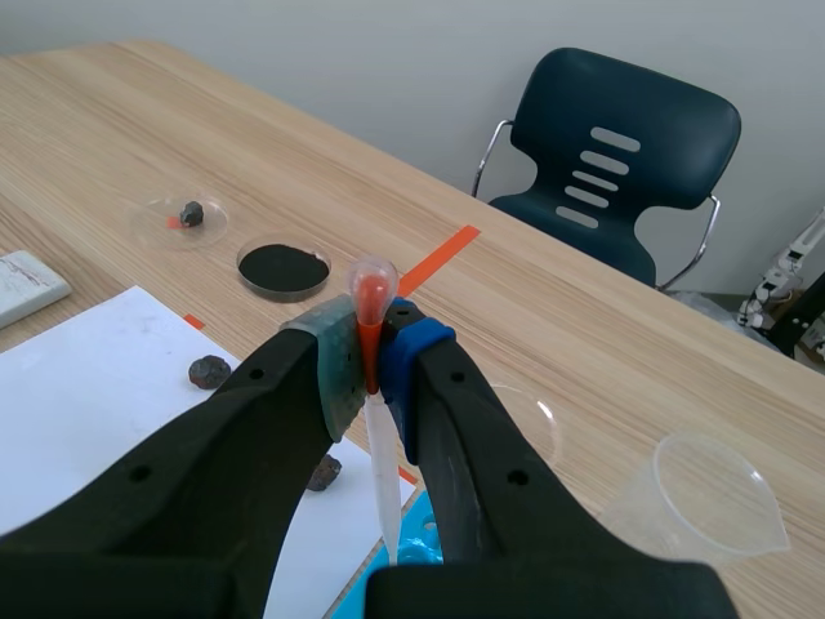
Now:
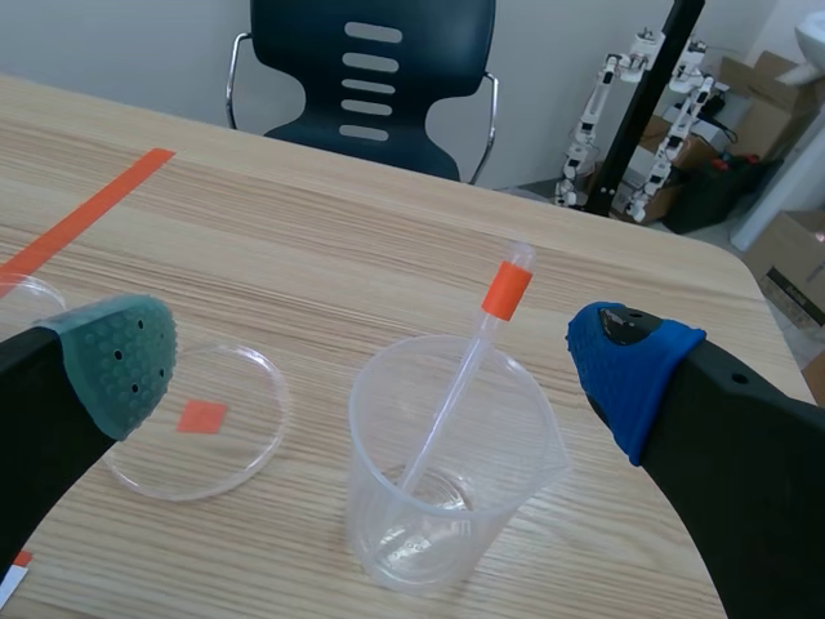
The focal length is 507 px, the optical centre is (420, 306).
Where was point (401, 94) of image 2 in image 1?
[622, 193]
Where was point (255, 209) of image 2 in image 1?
[536, 291]
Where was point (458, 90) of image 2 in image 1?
[678, 203]
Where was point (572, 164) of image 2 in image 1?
[767, 287]
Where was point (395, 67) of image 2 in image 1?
[625, 171]
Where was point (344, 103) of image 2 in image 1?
[568, 189]
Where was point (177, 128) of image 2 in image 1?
[481, 211]
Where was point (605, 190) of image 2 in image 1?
[797, 321]
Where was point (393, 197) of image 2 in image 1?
[636, 307]
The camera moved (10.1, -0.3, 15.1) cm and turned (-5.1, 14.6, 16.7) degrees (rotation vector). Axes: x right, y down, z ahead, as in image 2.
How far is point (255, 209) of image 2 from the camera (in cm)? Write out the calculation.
Match in image 1: (536, 291)
Lens distortion: small
Without the rotation = (536, 291) rotated by (5.1, -14.6, -16.7) degrees = (391, 233)
Disparity in x = 391 - 255 = 136 px
Pixels from centre = 391 - 420 = -29 px
Depth = (focal length * move right - pixels from centre * move ahead) / disparity = (507 * 10.1 - (-29) * 15.1) / 136 = (5120.7 - (-437.9)) / 136 = 5558.6 / 136 = 40.9 cm
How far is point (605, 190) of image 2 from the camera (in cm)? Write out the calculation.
Match in image 1: (797, 321)
Lens distortion: small
Without the rotation = (797, 321) rotated by (5.1, -14.6, -16.7) degrees = (613, 199)
Disparity in y = 199 - 190 = 9 px, too small to triangulate
Estimated depth ≈ 173.3 cm
